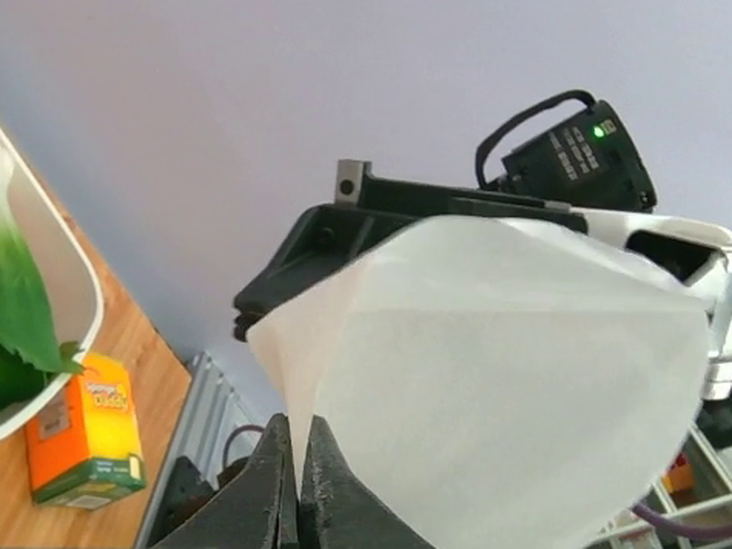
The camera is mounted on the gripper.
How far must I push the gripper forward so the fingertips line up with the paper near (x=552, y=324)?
2.9 centimetres
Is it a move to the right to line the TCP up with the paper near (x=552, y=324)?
yes
